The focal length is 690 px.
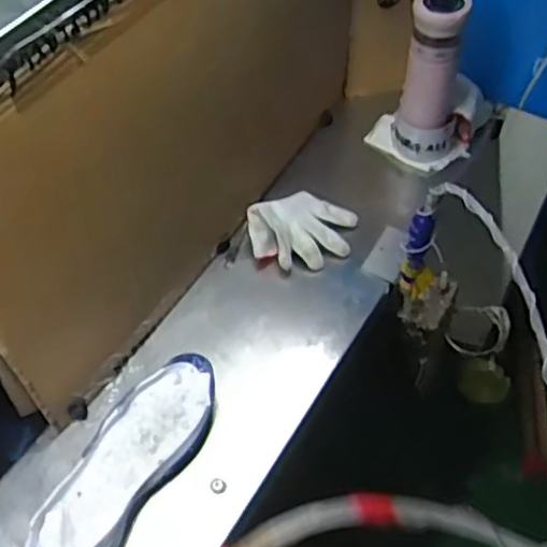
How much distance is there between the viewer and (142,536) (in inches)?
26.98

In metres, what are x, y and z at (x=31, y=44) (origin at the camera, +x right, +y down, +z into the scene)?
(-0.179, -0.170, 0.511)

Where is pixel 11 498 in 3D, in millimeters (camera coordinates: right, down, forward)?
(-275, 235, 706)

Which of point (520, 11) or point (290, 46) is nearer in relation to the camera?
point (290, 46)

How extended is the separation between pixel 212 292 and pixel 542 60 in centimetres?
61.4

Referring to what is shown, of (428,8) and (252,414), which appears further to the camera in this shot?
(428,8)

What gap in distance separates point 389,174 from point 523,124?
0.232 metres

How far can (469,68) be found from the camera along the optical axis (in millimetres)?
1179

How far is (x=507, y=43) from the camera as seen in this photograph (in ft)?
3.568

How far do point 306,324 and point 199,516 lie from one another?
27.6cm

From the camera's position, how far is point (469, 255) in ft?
3.388

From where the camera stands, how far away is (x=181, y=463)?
0.722 meters

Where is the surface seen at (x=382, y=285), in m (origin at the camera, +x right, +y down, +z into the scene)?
(0.140, 0.015, 0.893)

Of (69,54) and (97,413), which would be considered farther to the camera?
(97,413)

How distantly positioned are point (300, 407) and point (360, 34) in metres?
0.591

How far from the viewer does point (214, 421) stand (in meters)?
0.771

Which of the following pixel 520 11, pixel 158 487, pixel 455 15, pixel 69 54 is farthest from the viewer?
pixel 520 11

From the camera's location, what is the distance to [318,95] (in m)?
1.060

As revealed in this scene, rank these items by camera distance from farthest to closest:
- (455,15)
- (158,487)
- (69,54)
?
(455,15) > (158,487) > (69,54)

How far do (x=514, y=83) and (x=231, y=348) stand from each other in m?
0.649

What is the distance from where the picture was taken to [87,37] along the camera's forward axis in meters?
0.551

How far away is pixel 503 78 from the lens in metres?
1.127

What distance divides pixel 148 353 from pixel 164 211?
6.73 inches
